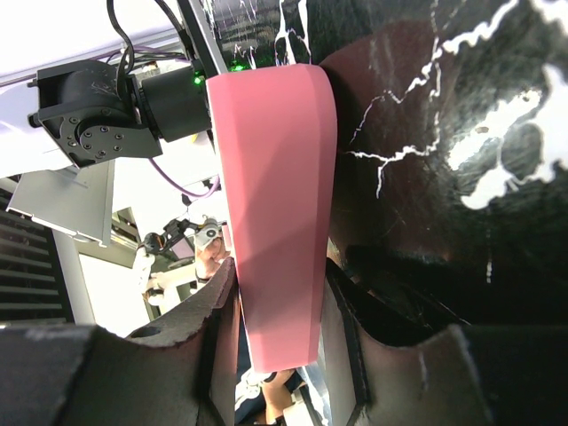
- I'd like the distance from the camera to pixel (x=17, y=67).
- 643 millimetres
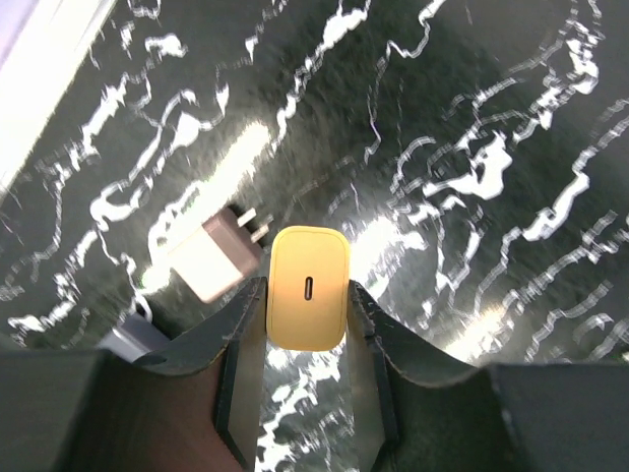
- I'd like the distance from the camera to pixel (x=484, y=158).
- 245 millimetres
